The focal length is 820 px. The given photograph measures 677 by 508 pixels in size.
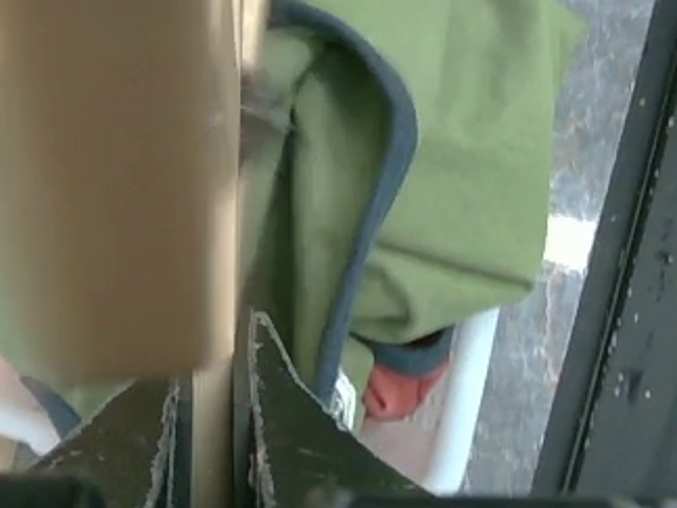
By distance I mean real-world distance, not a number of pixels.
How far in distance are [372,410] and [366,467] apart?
33.0cm

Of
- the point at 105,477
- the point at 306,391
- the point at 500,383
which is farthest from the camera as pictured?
the point at 500,383

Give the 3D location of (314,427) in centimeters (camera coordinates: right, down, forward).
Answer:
(-0.3, 1.9, 9.3)

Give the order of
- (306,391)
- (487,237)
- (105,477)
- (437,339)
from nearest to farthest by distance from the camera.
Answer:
(105,477) < (306,391) < (487,237) < (437,339)

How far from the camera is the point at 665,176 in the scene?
1.657ft

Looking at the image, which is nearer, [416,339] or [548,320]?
[416,339]

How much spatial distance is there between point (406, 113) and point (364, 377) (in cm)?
14.7

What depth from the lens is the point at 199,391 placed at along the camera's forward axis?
0.337ft

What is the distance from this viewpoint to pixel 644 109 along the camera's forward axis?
0.526m

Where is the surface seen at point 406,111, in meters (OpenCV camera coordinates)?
(0.023, -0.049, 0.286)

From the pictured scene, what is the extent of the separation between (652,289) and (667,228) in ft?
0.120

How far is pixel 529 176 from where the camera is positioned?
0.349 meters

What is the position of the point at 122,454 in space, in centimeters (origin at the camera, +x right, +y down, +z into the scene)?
(-2.2, 2.1, 8.2)

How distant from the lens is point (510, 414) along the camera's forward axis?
48.6cm

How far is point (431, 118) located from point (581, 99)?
0.198 m

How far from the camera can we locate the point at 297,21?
1.019 feet

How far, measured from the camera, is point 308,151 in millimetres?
313

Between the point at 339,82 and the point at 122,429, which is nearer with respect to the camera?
the point at 122,429

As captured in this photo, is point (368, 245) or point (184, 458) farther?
point (368, 245)

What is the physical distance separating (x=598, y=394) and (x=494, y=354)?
0.200ft

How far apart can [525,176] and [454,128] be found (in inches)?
1.38

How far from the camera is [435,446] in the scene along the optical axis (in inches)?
15.26

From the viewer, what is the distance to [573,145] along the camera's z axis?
511 mm
